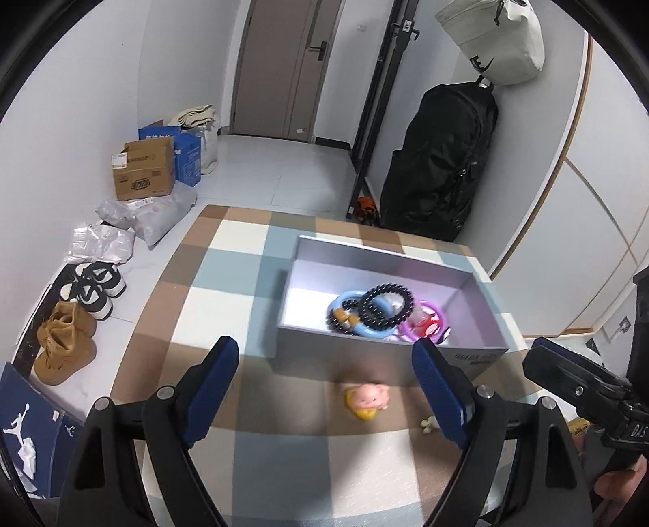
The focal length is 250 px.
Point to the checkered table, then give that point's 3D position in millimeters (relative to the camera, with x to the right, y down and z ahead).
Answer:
(227, 280), at (-96, 4, 237)

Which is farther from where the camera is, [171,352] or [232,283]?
[232,283]

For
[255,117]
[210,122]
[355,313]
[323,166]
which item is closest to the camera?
[355,313]

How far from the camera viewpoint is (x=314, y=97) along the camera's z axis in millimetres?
1918

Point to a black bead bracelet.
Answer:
(387, 306)

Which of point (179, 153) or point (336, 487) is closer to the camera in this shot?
point (336, 487)

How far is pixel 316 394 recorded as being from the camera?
6.82 inches

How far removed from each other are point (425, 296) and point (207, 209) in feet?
1.002

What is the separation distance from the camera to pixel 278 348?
6.03 inches

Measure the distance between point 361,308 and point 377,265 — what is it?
42 millimetres

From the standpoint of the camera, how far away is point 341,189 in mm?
1526

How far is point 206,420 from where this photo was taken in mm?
69

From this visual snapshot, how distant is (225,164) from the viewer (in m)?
1.509

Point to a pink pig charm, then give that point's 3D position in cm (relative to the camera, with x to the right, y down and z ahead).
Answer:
[367,399], at (3.1, 8.6, 15.8)

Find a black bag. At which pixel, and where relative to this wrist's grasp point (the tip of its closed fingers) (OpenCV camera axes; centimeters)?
(442, 162), offset (25.0, -27.4, 31.3)

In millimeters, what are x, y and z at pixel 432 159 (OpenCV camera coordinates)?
(231, -248, 454)

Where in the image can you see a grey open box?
[381,249]

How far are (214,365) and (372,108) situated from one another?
2.200 metres

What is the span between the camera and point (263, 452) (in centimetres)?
13.2

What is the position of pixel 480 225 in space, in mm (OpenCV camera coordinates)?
(365, -119, 494)

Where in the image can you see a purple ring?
[436,320]

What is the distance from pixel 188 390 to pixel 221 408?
0.100 metres

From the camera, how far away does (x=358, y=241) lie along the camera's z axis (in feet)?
1.115
